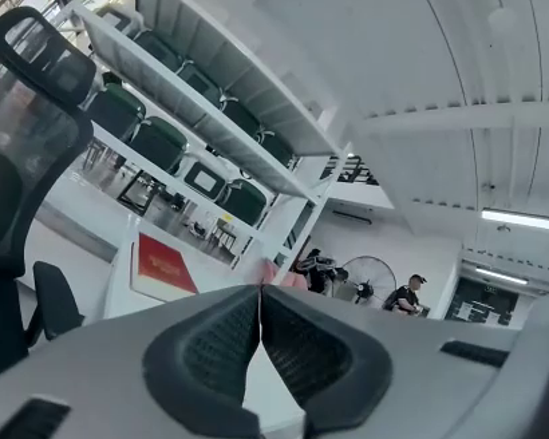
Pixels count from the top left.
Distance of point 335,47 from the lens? about 162 centimetres
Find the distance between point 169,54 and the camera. about 84 centimetres
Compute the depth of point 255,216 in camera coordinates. about 142 centimetres
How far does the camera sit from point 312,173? about 204 centimetres
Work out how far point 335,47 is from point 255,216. about 192 centimetres
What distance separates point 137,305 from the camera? about 37 centimetres
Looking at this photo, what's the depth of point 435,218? about 370 centimetres
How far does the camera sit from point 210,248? about 437 centimetres
